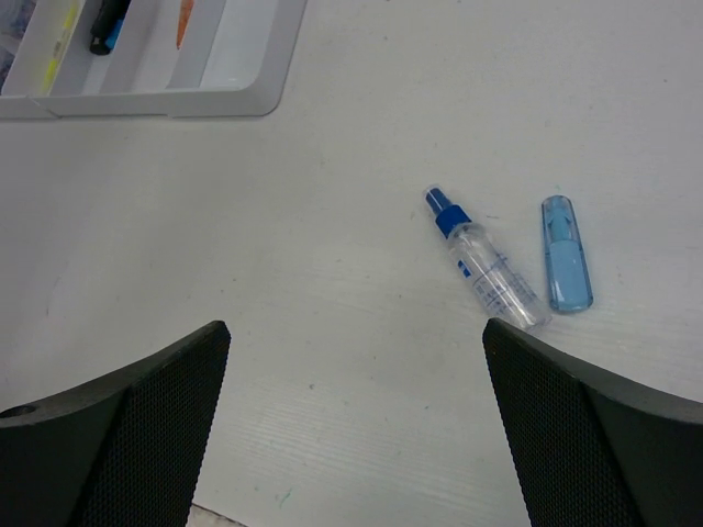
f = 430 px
To be in line with the translucent blue eraser stick, the fingertips should slide 143mm to the right.
The bottle located at (503, 293) lies roughly 171mm from the fingertips.
Only counting the approach direction, the translucent blue eraser stick is forward of the fingertip plane by 106mm.
